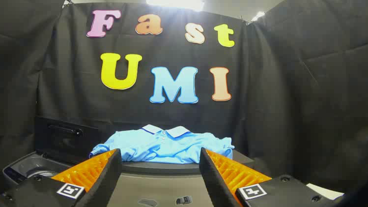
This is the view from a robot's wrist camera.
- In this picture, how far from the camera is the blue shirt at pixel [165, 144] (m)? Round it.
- The camera is 0.4 metres from the blue shirt at pixel [165, 144].
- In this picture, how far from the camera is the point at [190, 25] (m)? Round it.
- The camera is 1.3 metres from the point at [190, 25].
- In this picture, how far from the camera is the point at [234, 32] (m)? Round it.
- The camera is 1.4 metres from the point at [234, 32].
